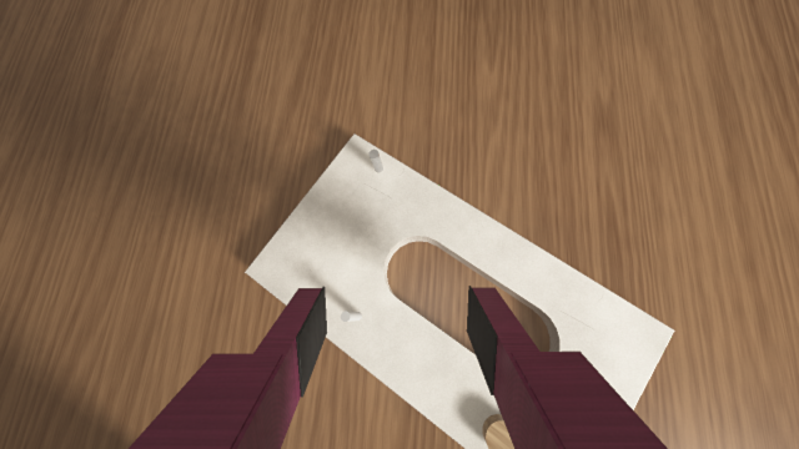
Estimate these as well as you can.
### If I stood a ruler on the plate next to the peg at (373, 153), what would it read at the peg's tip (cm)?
2.1

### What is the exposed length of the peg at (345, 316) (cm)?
3.0

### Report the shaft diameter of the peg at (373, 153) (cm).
0.6

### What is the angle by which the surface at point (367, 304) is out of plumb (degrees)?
90

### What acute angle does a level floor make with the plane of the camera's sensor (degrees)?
16

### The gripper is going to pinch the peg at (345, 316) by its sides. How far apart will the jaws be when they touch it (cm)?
0.5

